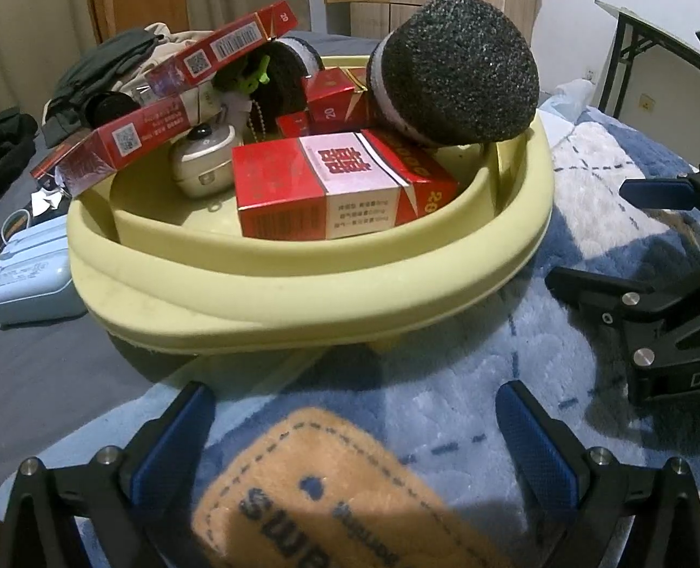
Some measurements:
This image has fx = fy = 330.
**Question:** How far away does the surface at x=405, y=6 sit from the point where this was shot? (in centimeters) No need to be exact. Answer in JSON.
**Answer:** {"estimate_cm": 129}

**Question:** What's the distance to the surface at x=600, y=121 from the camera position? (in centimeters) No need to be exact. Answer in JSON.
**Answer:** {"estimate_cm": 19}

**Question:** So how far away from us is the surface at x=285, y=183 in this picture? (in centimeters) No need to be exact. Answer in JSON.
**Answer:** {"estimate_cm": 11}

**Question:** For this photo, is the surface at x=552, y=45 or the surface at x=197, y=347 closer to the camera? Answer in JSON.
**Answer:** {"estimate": "surface at x=197, y=347"}

